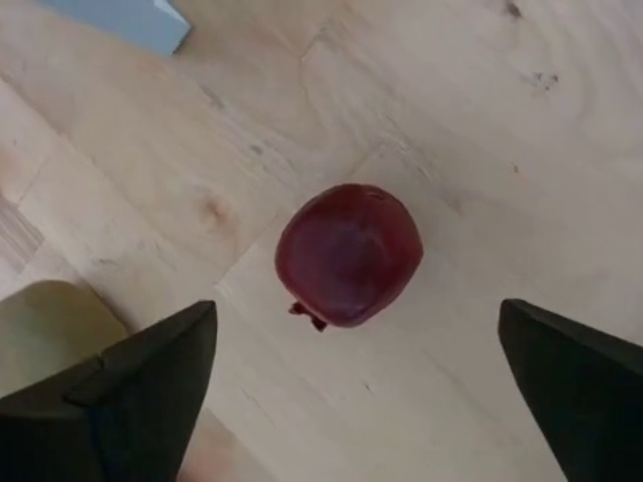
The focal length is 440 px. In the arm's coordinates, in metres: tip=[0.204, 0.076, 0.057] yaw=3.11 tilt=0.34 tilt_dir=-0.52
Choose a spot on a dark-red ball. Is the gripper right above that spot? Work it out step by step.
Dark-red ball: pixel (350, 255)
Where the gripper would land: (374, 290)
Error right in the picture ≈ -0.007 m
Error up in the picture ≈ 0.011 m
Picture right, in the arm's axes = (cos(yaw), sin(yaw)) = (cos(3.11), sin(3.11)) = (-1.000, 0.032)
Picture up, in the arm's axes = (-sin(yaw), cos(yaw)) = (-0.032, -1.000)
Move = error right × picture right + error up × picture up = -0.007 × (-1.000, 0.032) + 0.011 × (-0.032, -1.000) = (0.007, -0.011) m
New position = tip + move = (0.204, 0.076) + (0.007, -0.011) = (0.211, 0.065) m
Length of the move = √(0.007² + (-0.011)²) = 0.013 m
Lined up (within 0.02 m)? 0.013 < 0.02, so yes
